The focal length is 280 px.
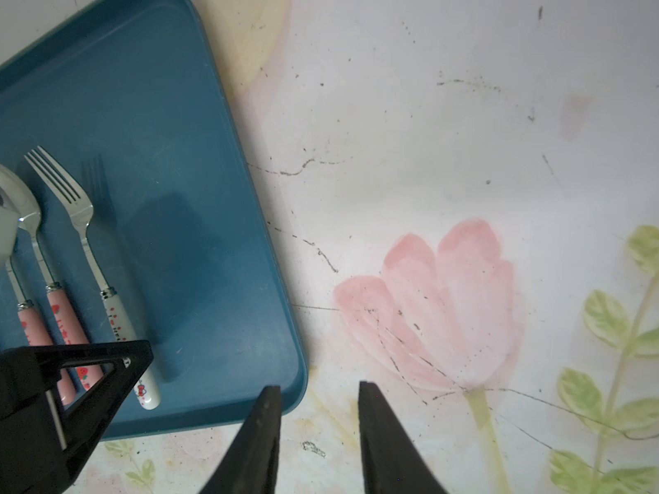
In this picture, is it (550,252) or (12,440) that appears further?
(550,252)

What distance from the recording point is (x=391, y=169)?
0.161 metres

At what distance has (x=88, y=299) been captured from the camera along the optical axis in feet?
0.693

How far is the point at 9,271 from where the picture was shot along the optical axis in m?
0.215

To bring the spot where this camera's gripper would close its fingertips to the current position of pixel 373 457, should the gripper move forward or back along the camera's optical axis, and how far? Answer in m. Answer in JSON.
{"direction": "back", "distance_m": 0.018}

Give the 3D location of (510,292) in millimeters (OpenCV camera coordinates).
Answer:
(101, 24, 162)

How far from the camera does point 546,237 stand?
154 millimetres

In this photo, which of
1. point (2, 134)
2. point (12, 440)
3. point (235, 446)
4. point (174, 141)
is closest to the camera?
point (235, 446)

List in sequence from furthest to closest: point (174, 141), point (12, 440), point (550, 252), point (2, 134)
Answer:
point (2, 134) > point (174, 141) > point (550, 252) > point (12, 440)

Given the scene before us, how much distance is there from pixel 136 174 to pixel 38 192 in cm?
9.2

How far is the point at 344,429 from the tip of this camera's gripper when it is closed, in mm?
127

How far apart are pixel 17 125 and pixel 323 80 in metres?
0.234

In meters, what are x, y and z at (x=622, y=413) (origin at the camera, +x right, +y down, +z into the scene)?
(0.162, 0.086, 0.163)

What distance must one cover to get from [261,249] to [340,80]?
10.5cm

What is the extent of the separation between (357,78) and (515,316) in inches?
6.08

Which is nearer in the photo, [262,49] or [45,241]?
[262,49]

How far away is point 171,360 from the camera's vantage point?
0.685 ft

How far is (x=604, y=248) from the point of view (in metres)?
0.150

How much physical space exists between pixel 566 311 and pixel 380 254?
10.3 cm

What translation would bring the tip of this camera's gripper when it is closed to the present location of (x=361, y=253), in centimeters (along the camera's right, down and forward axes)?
(2.4, -4.6, 7.7)

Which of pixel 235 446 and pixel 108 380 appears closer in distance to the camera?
pixel 235 446

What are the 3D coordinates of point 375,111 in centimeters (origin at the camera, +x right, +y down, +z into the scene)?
(2.6, -7.1, 15.7)

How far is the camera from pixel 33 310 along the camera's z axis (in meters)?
0.217

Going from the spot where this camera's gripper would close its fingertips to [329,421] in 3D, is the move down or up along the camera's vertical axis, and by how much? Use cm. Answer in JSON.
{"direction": "down", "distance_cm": 6.7}

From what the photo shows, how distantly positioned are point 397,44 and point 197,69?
0.120 meters

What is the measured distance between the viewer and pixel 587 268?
0.153 meters

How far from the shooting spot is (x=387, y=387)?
18.6cm
